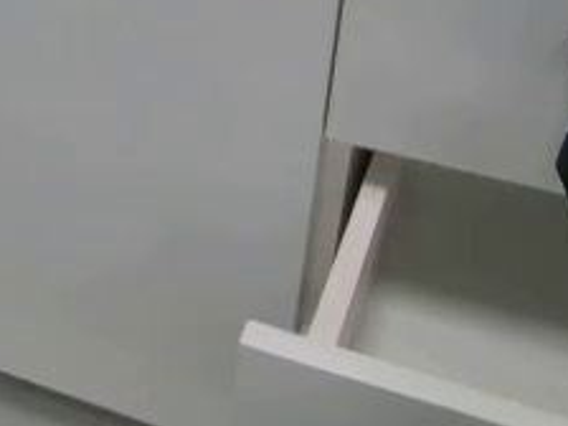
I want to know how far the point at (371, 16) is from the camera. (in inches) 20.1 in
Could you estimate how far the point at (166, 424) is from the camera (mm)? 853 mm
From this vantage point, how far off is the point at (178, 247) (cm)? 68.6 cm
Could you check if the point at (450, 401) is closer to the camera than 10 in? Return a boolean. false
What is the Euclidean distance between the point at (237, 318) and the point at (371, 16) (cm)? 31.2 cm
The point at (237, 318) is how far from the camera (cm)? 72.0 cm
